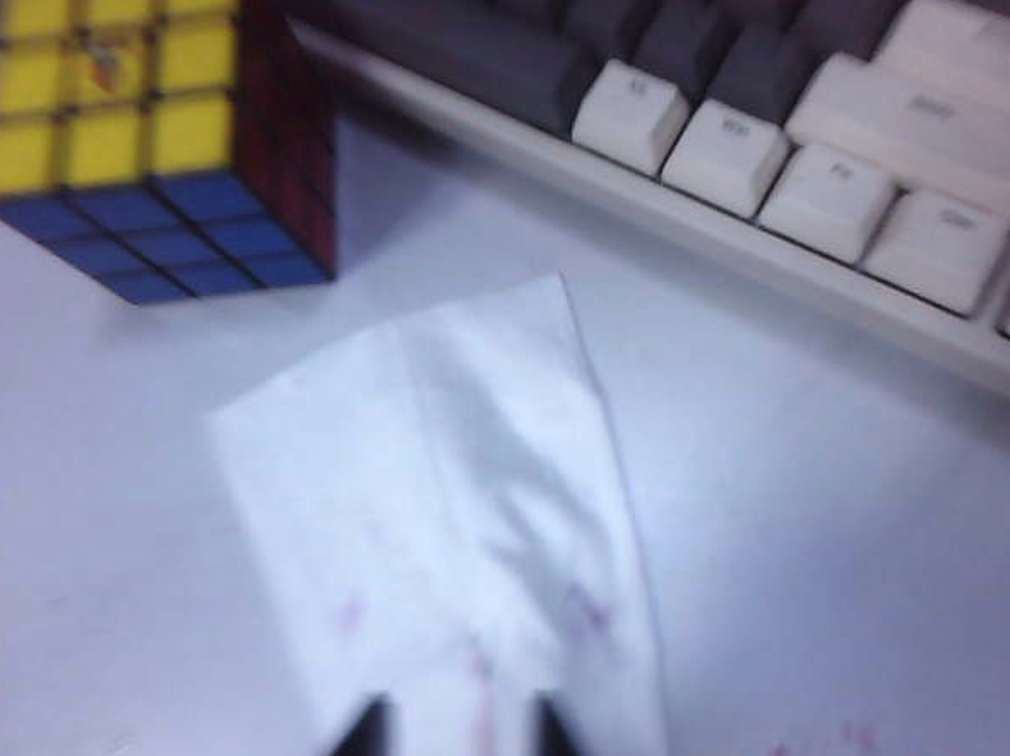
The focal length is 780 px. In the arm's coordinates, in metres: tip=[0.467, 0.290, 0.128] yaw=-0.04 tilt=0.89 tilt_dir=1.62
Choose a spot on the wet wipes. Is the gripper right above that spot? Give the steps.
Wet wipes: at (451, 541)
Spot straight below the gripper: (539, 691)
Error right in the picture ≈ -0.023 m
Error up in the picture ≈ 0.034 m
Picture right, in the arm's axes = (cos(yaw), sin(yaw)) = (cos(-0.04), sin(-0.04)) = (0.999, -0.040)
Picture up, in the arm's axes = (-sin(yaw), cos(yaw)) = (0.040, 0.999)
Move = error right × picture right + error up × picture up = -0.023 × (0.999, -0.040) + 0.034 × (0.040, 0.999) = (-0.022, 0.035) m
Goal = tip + move = (0.467, 0.290) + (-0.022, 0.035) = (0.445, 0.325) m
Distance to move = √((-0.022)² + 0.035²) = 0.041 m
Lined up (within 0.02 m)? 0.041 ≥ 0.02, so no
